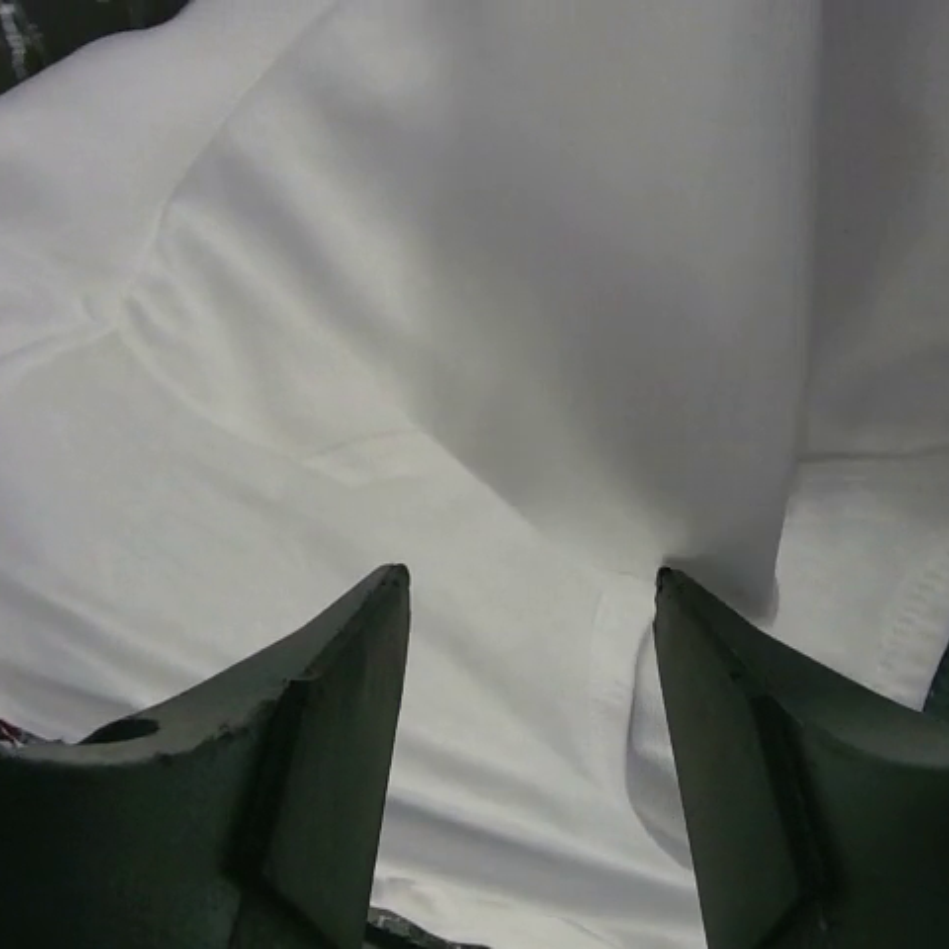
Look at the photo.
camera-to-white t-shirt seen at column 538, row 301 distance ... 6.0 inches
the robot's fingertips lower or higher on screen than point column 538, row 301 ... lower
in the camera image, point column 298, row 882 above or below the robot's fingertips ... below
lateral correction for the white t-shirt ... right: 0.1 inches
